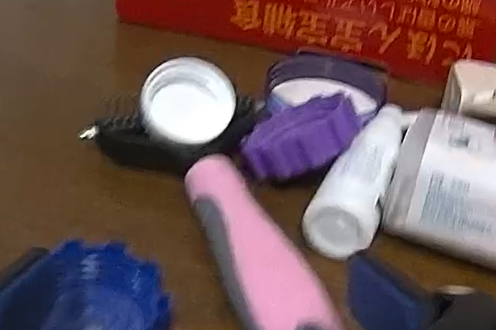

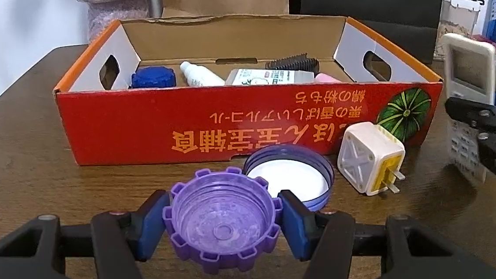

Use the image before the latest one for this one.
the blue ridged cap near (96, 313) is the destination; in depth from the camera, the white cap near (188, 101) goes closer
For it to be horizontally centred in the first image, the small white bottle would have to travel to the left.
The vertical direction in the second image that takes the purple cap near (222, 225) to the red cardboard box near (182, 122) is up.
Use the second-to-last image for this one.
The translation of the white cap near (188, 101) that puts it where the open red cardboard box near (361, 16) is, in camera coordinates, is 102 mm right, 54 mm up and 84 mm forward.
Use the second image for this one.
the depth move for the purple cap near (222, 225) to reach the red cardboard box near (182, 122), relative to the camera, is farther
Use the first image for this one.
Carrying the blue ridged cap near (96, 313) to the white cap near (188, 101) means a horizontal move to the right in the frame.
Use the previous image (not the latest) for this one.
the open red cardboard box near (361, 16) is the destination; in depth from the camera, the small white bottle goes farther
